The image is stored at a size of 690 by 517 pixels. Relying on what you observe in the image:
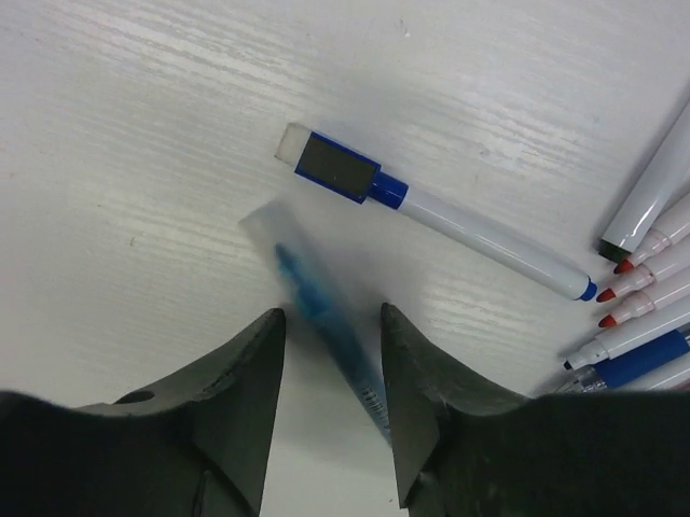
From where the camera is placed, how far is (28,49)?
4.99 inches

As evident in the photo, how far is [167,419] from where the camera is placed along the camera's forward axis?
0.055 m

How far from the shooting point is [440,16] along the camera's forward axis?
0.395 ft

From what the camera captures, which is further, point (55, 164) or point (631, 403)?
point (55, 164)

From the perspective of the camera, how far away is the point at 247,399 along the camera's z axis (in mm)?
91

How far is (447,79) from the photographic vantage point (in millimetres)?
126

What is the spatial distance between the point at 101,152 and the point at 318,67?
75 millimetres

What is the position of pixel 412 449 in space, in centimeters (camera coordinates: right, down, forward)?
(1.2, 3.4, 7.7)

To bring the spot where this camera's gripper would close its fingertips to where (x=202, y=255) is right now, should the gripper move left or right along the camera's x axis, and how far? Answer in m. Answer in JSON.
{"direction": "left", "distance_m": 0.045}

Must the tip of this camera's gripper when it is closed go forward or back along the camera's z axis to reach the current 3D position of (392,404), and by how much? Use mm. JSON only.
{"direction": "back", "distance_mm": 41}

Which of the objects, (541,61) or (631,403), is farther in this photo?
(541,61)

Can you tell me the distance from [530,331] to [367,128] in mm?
91

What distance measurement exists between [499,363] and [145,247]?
0.133 metres

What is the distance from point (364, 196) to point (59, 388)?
0.143m

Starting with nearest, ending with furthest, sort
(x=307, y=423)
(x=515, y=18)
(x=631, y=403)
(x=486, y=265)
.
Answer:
1. (x=631, y=403)
2. (x=515, y=18)
3. (x=486, y=265)
4. (x=307, y=423)

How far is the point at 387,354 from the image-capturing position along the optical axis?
122mm

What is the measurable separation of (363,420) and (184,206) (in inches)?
4.08

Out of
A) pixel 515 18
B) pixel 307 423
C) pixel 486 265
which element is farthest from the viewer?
pixel 307 423

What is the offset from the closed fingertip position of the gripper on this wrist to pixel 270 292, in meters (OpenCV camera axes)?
(-0.022, -0.008, 0.000)

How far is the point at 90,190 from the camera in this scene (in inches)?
5.52

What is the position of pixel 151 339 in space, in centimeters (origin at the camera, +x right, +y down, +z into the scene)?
(-7.3, 2.9, 15.8)

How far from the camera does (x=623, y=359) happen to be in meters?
0.148

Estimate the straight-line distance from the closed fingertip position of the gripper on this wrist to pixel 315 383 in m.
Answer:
0.031

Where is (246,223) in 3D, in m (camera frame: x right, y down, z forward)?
(-0.034, -0.013, 0.142)

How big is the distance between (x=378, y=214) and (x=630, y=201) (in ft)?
0.260

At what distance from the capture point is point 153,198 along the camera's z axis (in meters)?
0.140

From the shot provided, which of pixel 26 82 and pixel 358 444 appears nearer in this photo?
pixel 26 82
